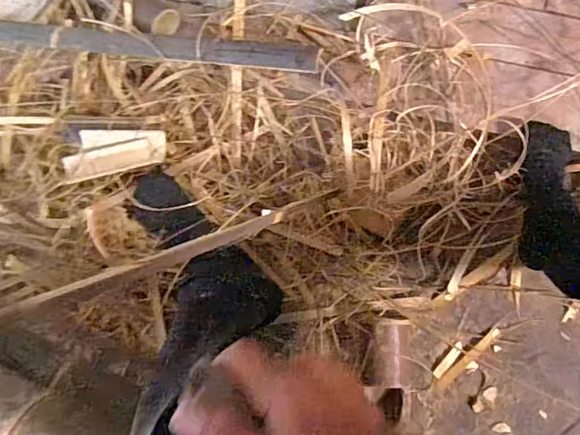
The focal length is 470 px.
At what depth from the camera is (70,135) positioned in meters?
0.86

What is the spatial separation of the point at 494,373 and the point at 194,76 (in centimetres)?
75.1

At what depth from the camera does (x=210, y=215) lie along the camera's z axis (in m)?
0.82

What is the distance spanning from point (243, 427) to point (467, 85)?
2.133 feet

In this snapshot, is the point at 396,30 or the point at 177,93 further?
the point at 177,93

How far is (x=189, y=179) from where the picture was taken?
32.92 inches

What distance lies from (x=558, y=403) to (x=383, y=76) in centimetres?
59.0

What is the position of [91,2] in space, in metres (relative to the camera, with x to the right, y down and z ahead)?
(-0.362, -0.396, 0.878)

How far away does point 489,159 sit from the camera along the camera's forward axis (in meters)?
0.76

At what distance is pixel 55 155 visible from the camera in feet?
2.77

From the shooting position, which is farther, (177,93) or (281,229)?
(177,93)

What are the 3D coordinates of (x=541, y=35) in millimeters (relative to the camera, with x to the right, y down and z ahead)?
(430, -312, 745)

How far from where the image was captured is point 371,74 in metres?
0.80

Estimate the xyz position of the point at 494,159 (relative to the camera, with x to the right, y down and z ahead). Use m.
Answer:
(0.341, -0.097, 0.753)

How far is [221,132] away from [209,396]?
62.0cm

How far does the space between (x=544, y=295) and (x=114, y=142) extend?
2.513 ft

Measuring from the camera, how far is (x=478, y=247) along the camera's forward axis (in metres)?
0.77

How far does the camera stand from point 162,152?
83.7cm

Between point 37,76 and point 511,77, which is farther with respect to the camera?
point 37,76

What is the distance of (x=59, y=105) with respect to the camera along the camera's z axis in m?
0.90

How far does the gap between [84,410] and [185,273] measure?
0.842 feet
